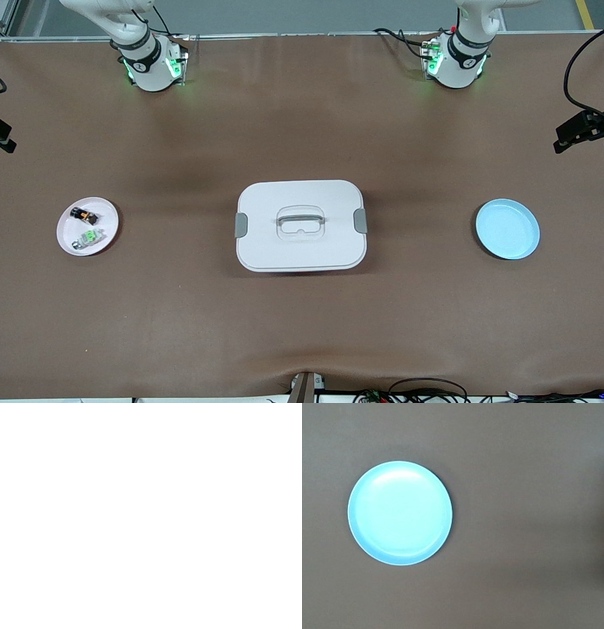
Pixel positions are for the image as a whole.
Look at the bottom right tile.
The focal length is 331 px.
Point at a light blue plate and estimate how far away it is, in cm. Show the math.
Position in the image: (400, 512)
Edge pixels: (347, 513), (452, 513)
Size in the image = 452 − 347 = 105 px
True size ≈ 18.7 cm
Depth = focal length × true size / size in the image = 331 × 18.7 / 105 = 58.9 cm
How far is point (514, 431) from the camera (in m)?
0.578
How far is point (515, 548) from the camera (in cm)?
61.1
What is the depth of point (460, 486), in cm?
59.4
